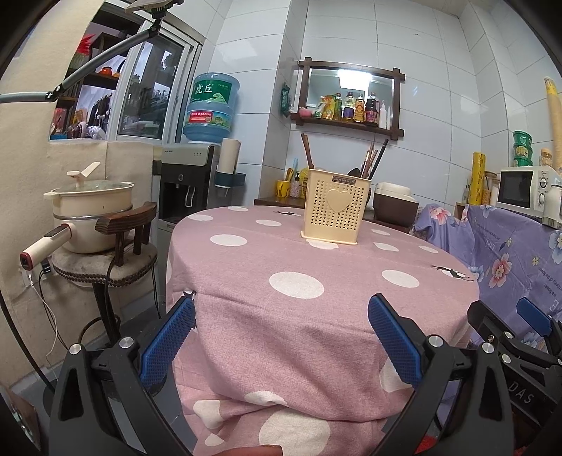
Query: How far does the camera sit from the utensil holder at [334, 207]?
A. 18 in
B. 8 in
C. 12 in
Result: A
Query: Is the point at [435, 159] at less than 100 in from the camera?
A. No
B. Yes
Result: B
Query: Next: the point at [433, 317] or the point at [459, 253], which is closer to the camera?
A. the point at [433, 317]
B. the point at [459, 253]
Result: A
